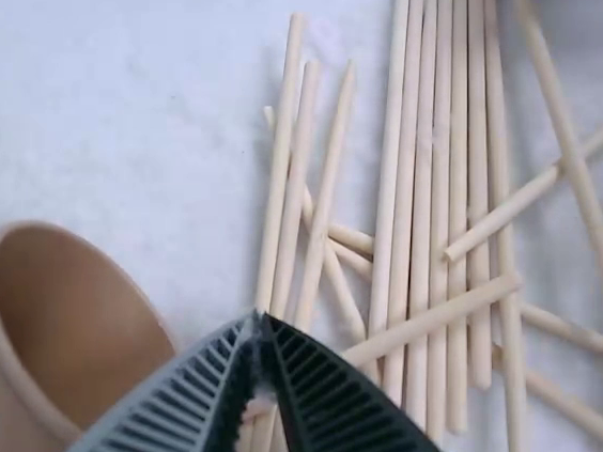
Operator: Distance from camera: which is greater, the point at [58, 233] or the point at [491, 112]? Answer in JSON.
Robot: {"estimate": "point at [491, 112]"}
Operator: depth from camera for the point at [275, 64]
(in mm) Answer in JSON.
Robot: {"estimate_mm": 191}
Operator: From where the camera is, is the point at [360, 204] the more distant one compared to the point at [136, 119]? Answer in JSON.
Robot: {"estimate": false}
